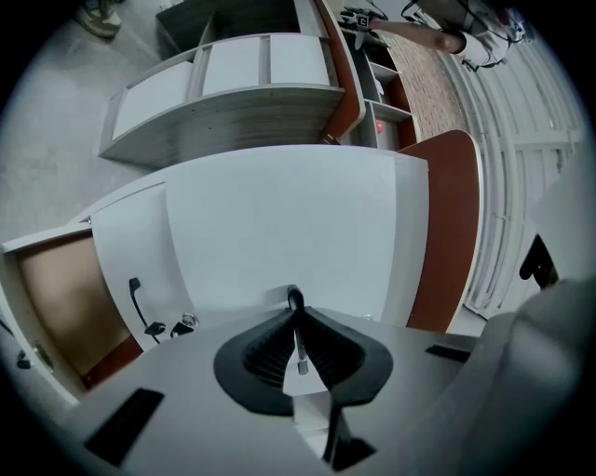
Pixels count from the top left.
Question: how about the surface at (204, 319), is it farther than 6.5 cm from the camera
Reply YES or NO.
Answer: YES

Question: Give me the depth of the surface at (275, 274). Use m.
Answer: 0.126 m

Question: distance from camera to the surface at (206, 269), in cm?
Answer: 11.5 cm

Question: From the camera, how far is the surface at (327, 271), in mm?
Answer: 128 mm

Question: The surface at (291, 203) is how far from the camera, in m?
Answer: 0.118 m

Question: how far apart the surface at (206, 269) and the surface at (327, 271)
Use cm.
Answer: 11.3 cm

